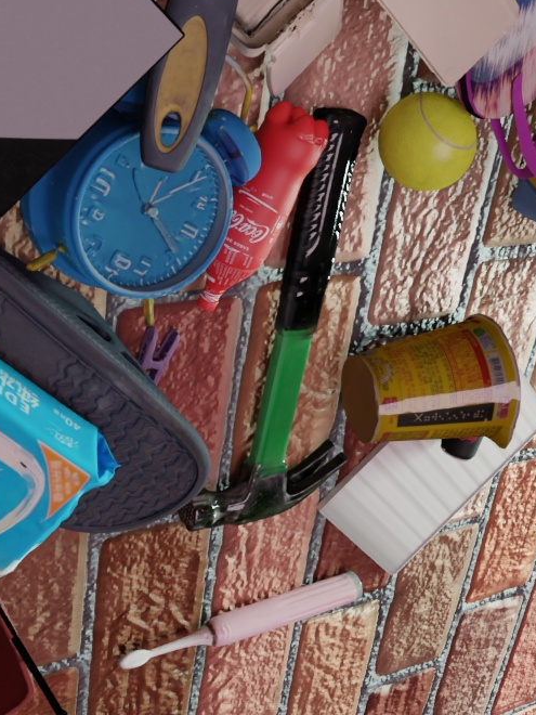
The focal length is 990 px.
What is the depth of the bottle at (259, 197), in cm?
63.0
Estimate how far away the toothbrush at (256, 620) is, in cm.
83.3
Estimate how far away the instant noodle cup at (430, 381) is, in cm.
76.3
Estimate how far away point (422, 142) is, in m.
0.628
